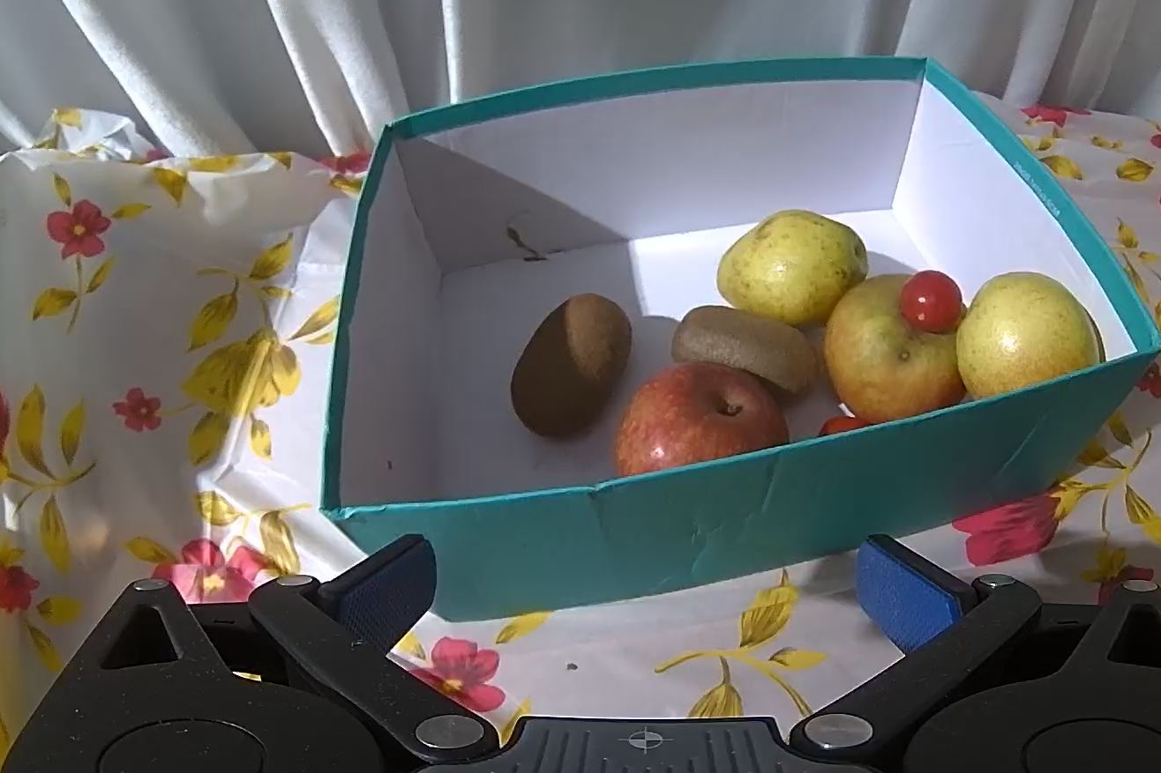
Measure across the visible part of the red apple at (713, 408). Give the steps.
True size: about 6.2 cm
Edge pixels: (619, 426), (772, 397)
Apparent size = sqrt((772 - 619)^2 + (426 - 397)^2) = 156 px
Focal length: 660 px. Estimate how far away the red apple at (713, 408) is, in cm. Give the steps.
Depth = focal length * true size / apparent size = 660 * 6.2 / 156 = 26.2 cm
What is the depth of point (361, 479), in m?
0.198
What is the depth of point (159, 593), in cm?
7.7
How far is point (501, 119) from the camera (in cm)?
29.6
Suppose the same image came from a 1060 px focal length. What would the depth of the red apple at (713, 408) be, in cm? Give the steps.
Depth = focal length * true size / apparent size = 1060 * 6.2 / 156 = 42.1 cm
